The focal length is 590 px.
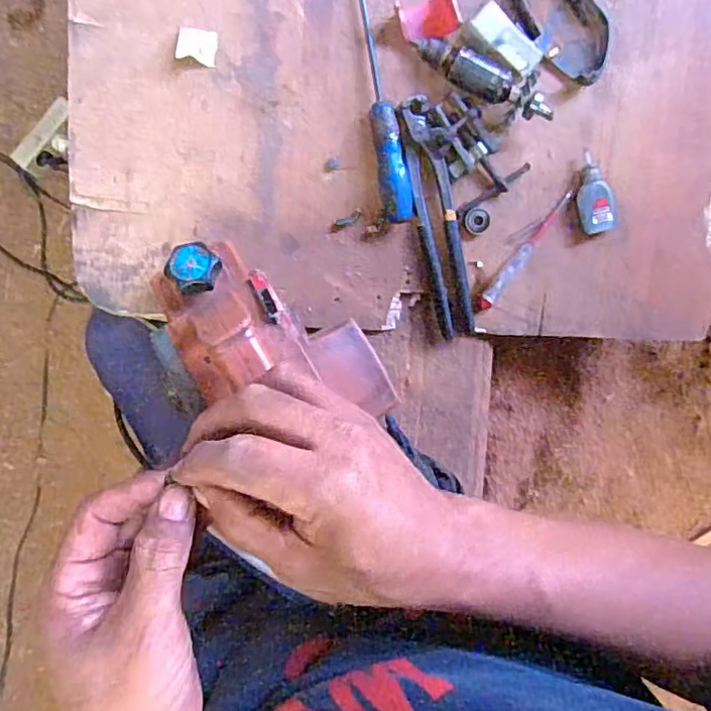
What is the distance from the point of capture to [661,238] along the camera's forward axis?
596 mm

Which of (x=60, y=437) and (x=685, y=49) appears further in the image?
(x=60, y=437)

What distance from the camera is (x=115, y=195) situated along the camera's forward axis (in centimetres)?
51.9

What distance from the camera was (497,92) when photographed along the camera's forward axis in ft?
1.70

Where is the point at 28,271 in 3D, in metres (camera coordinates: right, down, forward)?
(-0.681, -0.175, 1.211)

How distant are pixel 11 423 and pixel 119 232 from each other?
0.94 metres

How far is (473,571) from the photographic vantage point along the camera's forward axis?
298mm

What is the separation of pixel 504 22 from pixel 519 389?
14.95 inches

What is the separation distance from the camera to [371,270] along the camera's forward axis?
56.1 cm

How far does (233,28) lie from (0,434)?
110.5 cm

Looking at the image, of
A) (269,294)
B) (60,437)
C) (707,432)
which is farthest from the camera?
(60,437)

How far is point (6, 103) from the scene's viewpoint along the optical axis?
116.0 centimetres

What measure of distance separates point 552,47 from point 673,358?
0.38 meters

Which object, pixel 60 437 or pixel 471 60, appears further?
pixel 60 437

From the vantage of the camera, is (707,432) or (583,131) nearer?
(583,131)

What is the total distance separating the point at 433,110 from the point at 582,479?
0.48 m

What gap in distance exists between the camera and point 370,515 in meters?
0.26

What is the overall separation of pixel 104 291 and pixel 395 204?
27.9 cm

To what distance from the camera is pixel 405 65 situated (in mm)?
531

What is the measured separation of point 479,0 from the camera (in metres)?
0.52

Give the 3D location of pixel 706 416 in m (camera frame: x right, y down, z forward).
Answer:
(0.416, 0.071, 0.706)

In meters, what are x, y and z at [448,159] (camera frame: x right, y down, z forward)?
(0.085, -0.180, 0.534)

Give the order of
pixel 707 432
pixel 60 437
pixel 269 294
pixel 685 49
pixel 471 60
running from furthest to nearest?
pixel 60 437, pixel 707 432, pixel 685 49, pixel 471 60, pixel 269 294
